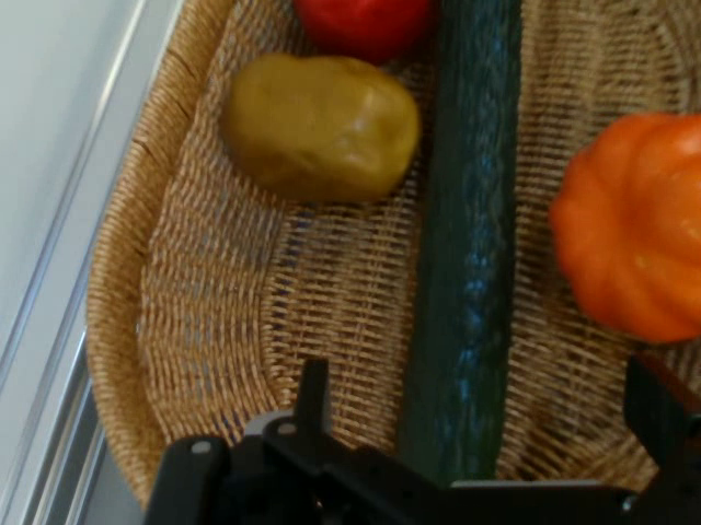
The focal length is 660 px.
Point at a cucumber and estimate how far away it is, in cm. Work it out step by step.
Position in the image: (471, 219)
Edge pixels: (422, 236), (513, 245)
Size in the image = √((513 − 422)² + (245 − 236)²) = 91 px
Actual size ≈ 3.6 cm
Distance from the camera = focal length × actual size ÷ size in the image = 660 × 3.6 ÷ 91 = 26.1 cm
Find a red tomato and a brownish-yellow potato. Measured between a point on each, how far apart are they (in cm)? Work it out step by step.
Red tomato: at (362, 22), depth ≈ 28.8 cm
Brownish-yellow potato: at (323, 125), depth ≈ 27.3 cm
Difference across the image ≈ 5.0 cm
Depth difference = 28.8 − 27.3 = 1.5 cm
Straight-line distance = √(difference across the image² + depth difference²) = √(5.0² + 1.5²) = 5.2 cm
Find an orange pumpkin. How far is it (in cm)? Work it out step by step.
Position in the image: (635, 224)
Edge pixels: (624, 117), (624, 331)
Size in the image = 331 − 117 = 214 px
Actual size ≈ 7.6 cm
Distance from the camera = focal length × actual size ÷ size in the image = 660 × 7.6 ÷ 214 = 23.4 cm
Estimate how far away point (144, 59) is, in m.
0.404
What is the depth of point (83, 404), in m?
0.341
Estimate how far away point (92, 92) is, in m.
0.402
